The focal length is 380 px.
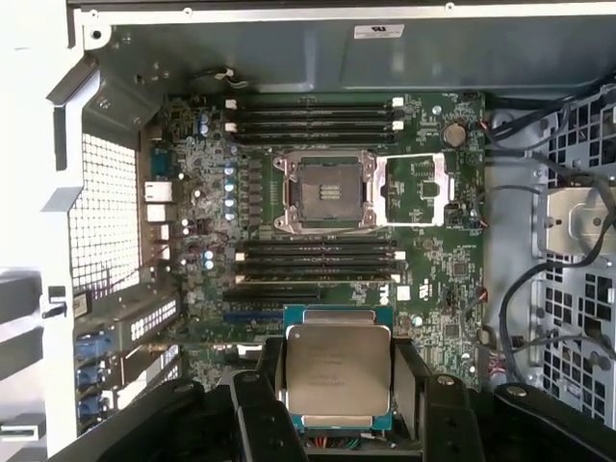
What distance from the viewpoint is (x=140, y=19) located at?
0.656 ft

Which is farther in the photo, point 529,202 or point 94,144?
point 529,202

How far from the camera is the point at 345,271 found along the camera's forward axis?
35.5 cm

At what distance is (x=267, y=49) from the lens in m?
0.255

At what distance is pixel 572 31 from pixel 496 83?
0.361ft

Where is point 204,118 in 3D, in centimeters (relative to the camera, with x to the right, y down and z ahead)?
(-9.5, -10.6, 34.3)

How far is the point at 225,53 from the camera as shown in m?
0.264

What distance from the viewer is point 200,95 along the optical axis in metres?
0.348

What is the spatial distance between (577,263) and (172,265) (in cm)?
33.7

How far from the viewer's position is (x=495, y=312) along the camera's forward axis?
1.223 feet

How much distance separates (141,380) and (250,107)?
0.804ft

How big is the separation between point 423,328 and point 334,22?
0.896ft

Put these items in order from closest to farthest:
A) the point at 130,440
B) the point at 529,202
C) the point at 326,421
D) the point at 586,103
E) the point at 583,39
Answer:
1. the point at 130,440
2. the point at 326,421
3. the point at 583,39
4. the point at 586,103
5. the point at 529,202

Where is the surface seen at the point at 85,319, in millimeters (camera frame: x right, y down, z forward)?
(-139, 52, 234)

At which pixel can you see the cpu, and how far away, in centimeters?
(338,373), 15.6 centimeters

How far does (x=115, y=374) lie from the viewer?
0.830 feet

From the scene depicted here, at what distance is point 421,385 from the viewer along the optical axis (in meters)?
0.119

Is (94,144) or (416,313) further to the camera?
(416,313)
